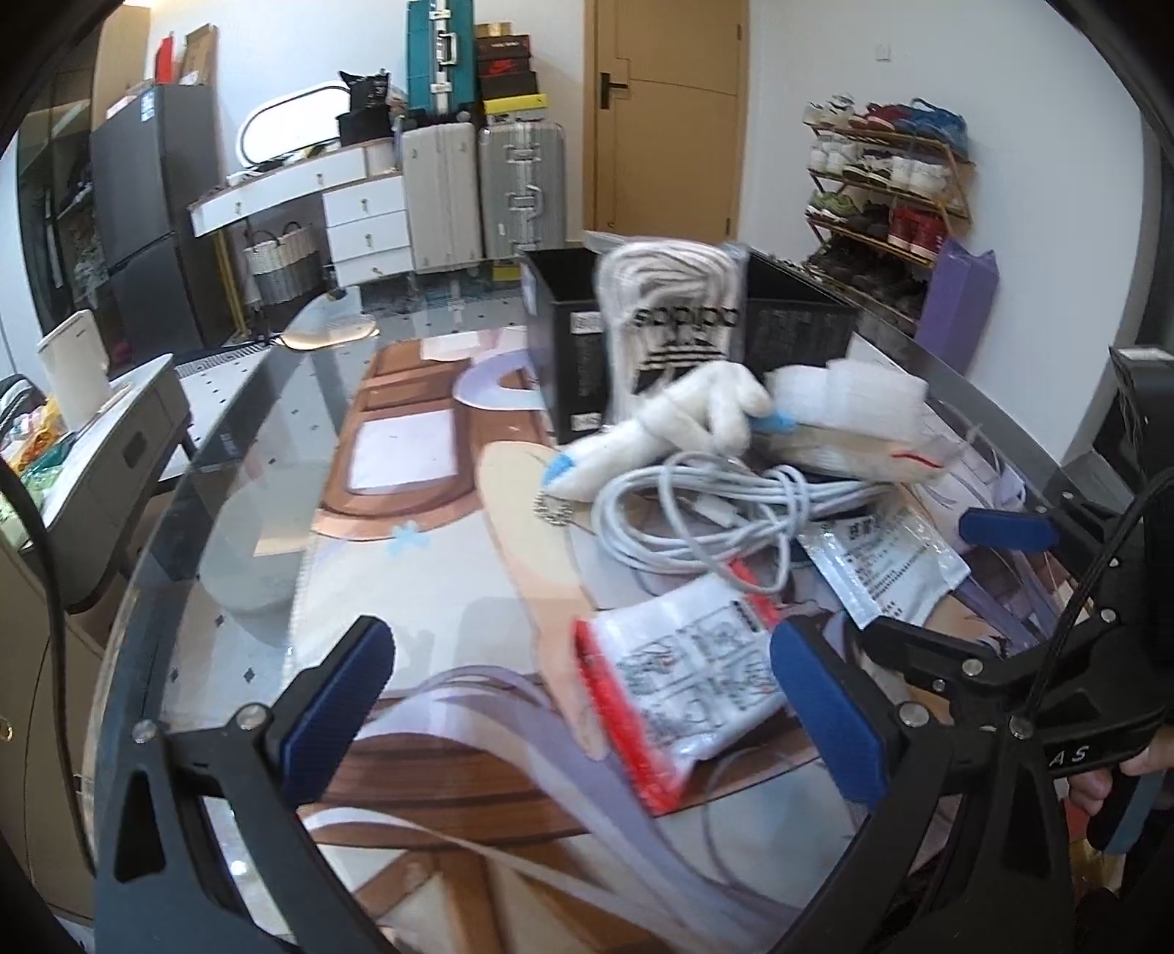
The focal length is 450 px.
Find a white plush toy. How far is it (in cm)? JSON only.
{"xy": [711, 409], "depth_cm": 15.3}
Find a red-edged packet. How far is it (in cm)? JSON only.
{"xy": [674, 671], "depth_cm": 11.4}
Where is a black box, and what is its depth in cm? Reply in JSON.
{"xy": [564, 326], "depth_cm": 18.2}
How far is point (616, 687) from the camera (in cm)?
11.4
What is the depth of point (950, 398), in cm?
31.8
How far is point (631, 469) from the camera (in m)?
0.17
